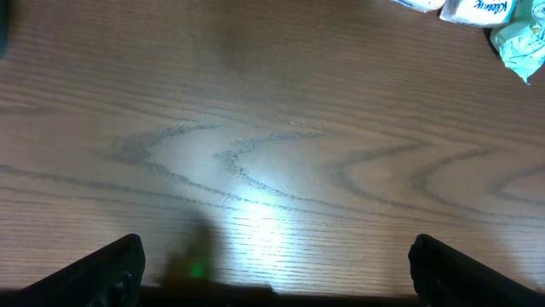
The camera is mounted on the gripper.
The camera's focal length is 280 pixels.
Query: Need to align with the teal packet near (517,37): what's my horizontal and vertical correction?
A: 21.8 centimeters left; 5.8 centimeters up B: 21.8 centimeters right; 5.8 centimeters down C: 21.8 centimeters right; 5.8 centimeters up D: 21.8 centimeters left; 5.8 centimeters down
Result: C: 21.8 centimeters right; 5.8 centimeters up
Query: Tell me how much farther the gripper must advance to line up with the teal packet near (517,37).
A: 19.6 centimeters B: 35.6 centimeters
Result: A: 19.6 centimeters
